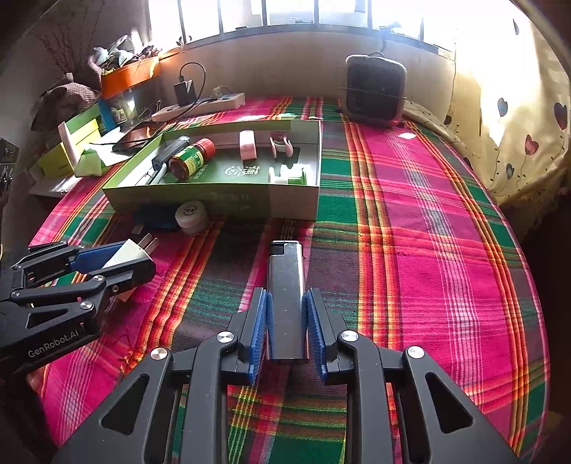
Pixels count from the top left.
The silver lighter at x=286, y=286 has a depth from the camera of 4.9 inches.
The vector from the spot at pixel x=466, y=303 to the silver lighter at x=286, y=286 has a length of 5.6 inches.
Depth-wise, of the plug at x=134, y=252 and the spot at pixel x=232, y=411, the nearer is the spot at pixel x=232, y=411.
Out of the spot at pixel x=444, y=266 and the spot at pixel x=327, y=372, the one further from the camera is the spot at pixel x=444, y=266.
In this image, the depth of the spot at pixel x=196, y=61 is roughly 18.6 inches.
